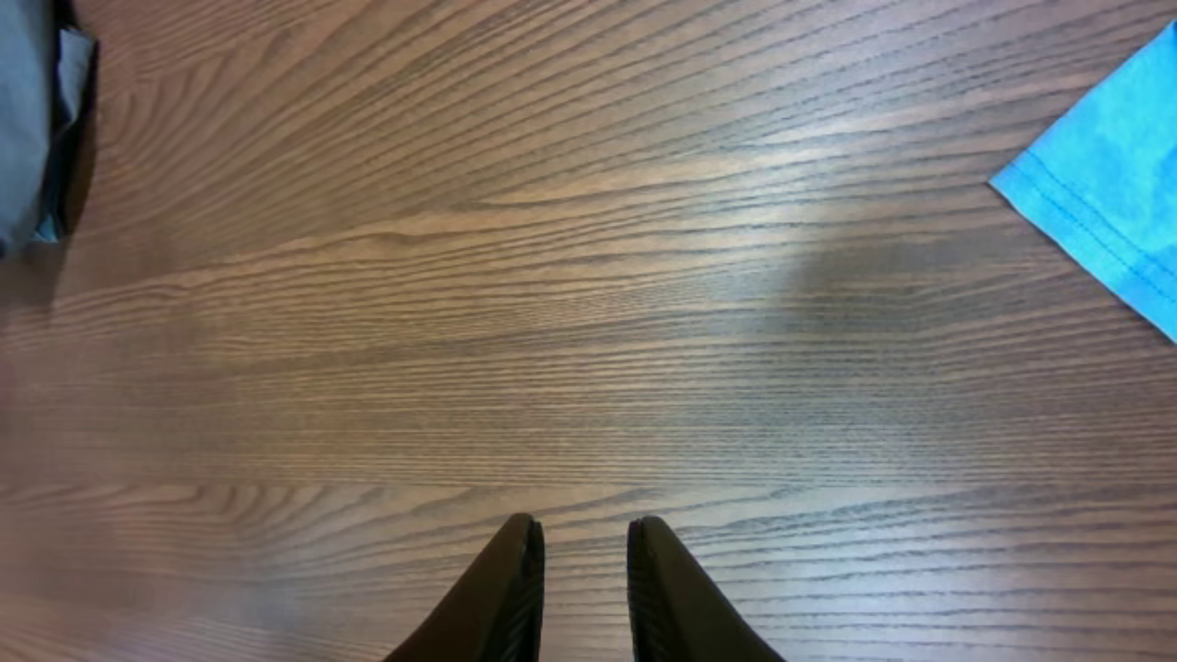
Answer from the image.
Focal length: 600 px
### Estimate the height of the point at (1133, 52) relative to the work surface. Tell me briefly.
The point at (1133, 52) is 0.0cm above the work surface.

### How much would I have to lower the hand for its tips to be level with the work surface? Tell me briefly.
The fingertips are 20.3cm off the work surface.

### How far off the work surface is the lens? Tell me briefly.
The lens's height over the work surface is 28.2cm.

